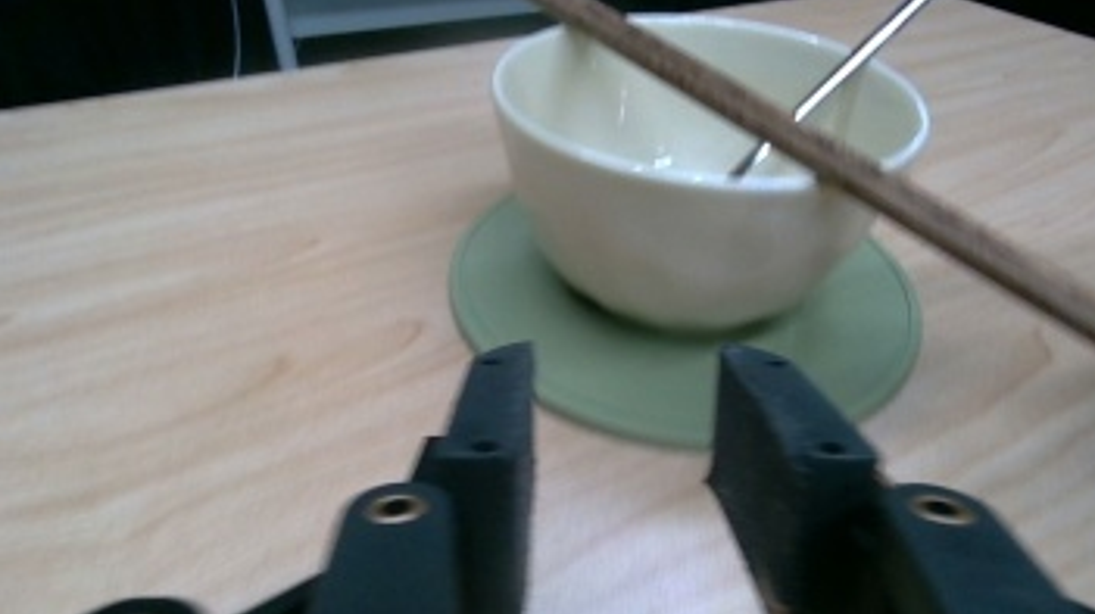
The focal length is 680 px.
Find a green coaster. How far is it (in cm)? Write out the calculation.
Position in the image: (625, 375)
Edge pixels: (453, 307), (911, 359)
Span in the image = √((911 - 453)² + (359 - 307)²) = 461 px
True span ≈ 14.7 cm
Depth = focal length × true span / span in the image = 680 × 14.7 / 461 = 21.7 cm
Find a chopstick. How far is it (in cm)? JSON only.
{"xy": [959, 232], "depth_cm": 13.3}
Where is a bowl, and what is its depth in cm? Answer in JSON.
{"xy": [697, 247], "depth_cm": 16.3}
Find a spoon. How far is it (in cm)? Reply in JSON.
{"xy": [859, 60], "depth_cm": 21.1}
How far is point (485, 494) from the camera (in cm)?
7.8
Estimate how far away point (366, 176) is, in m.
0.29
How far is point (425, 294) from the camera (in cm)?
23.2
